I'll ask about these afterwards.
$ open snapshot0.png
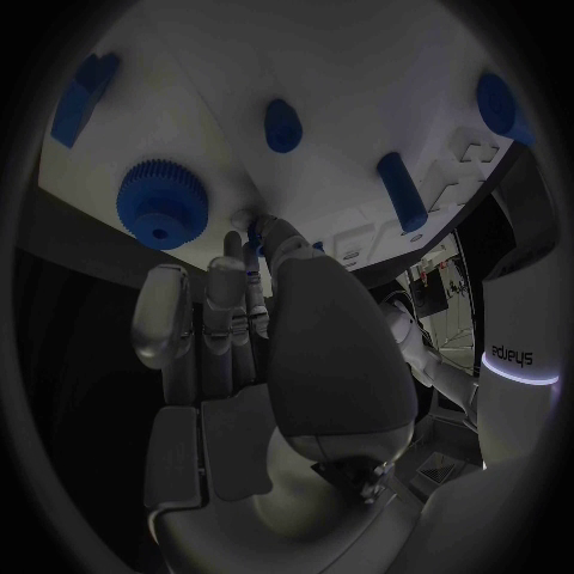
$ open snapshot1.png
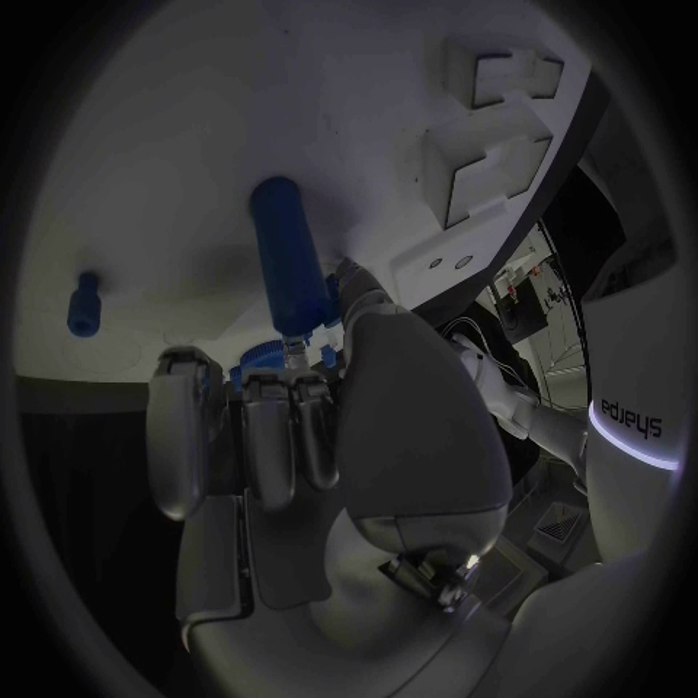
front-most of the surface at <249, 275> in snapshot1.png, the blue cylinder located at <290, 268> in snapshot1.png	The blue cylinder located at <290, 268> in snapshot1.png.
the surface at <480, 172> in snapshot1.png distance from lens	6.2 cm.
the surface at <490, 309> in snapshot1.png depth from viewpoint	131.7 cm.
